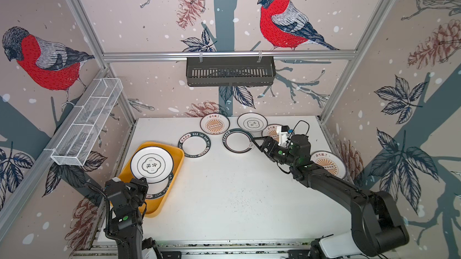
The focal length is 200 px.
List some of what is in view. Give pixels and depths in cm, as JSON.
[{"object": "black hanging wire basket", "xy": [201, 71], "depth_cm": 95.2}, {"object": "white black motif plate back", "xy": [249, 122], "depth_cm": 119.9}, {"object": "white mesh wire shelf", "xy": [76, 144], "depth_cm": 71.7}, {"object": "aluminium rail bed", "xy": [87, 257], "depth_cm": 77.0}, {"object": "green rim plate", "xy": [194, 144], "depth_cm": 110.2}, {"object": "red green rim plate", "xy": [236, 141], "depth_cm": 112.0}]
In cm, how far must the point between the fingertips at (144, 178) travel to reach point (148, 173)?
2.9
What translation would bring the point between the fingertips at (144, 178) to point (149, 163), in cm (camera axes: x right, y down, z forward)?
0.5, -5.7, 4.2
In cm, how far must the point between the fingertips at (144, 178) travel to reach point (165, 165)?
10.2
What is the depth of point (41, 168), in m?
0.597
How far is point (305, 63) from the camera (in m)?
0.996
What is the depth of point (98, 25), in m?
0.848
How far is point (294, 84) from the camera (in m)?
1.102
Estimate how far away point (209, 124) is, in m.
1.195
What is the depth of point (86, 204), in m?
0.850
